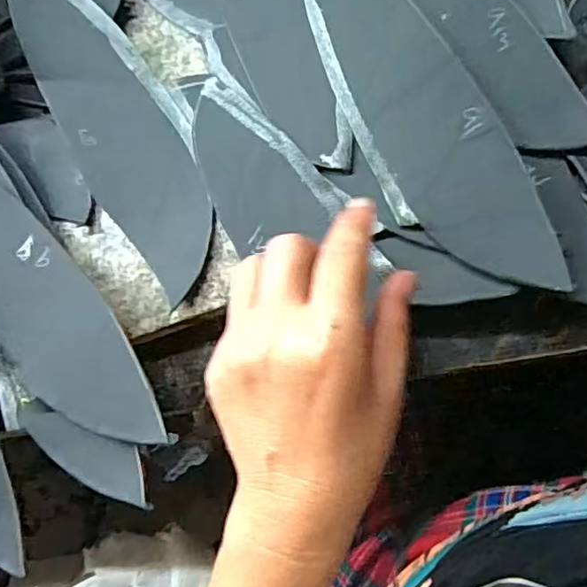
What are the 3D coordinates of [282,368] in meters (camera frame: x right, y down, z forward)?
(-0.004, 0.029, 0.225)

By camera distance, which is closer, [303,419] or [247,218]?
[303,419]

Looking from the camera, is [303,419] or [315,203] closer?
[303,419]

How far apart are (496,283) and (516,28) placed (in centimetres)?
13.6

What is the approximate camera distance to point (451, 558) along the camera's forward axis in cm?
36.3

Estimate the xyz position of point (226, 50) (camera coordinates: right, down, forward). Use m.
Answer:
(-0.039, -0.143, 0.353)

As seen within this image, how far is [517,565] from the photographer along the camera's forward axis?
0.32 metres

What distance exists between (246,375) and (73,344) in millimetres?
138

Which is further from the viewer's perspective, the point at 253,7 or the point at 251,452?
the point at 253,7

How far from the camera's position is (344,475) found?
9.01 inches

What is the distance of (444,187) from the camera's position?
306mm

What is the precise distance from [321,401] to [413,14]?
0.22 metres

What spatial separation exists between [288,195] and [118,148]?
0.366 ft

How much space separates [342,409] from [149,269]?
0.18 metres

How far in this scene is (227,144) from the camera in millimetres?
345

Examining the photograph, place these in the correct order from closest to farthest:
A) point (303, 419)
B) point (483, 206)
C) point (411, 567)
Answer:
point (303, 419) → point (483, 206) → point (411, 567)

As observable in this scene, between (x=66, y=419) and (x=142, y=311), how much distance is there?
7.2cm

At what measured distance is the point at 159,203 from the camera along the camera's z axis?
35.2 centimetres

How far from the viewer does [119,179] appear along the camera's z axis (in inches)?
14.17

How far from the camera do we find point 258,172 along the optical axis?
33.7cm

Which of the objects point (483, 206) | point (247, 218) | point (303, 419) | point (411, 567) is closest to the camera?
point (303, 419)

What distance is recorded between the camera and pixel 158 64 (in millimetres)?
376

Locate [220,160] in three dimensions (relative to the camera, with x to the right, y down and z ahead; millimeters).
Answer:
(-42, -77, 346)
